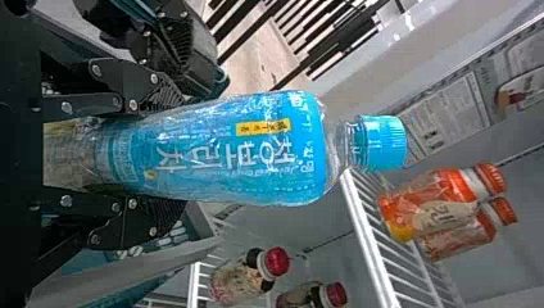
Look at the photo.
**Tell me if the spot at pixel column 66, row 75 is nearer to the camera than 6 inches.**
yes

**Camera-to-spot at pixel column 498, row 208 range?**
Approximately 14.9 inches.

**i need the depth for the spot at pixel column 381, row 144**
Depth: 4.8 inches.

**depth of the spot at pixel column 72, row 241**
I'd say 4.2 inches.

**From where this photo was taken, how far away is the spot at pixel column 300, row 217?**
22.6 inches, roughly.

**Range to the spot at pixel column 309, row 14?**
About 133.6 inches.

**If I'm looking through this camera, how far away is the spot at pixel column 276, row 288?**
Somewhere near 22.5 inches.

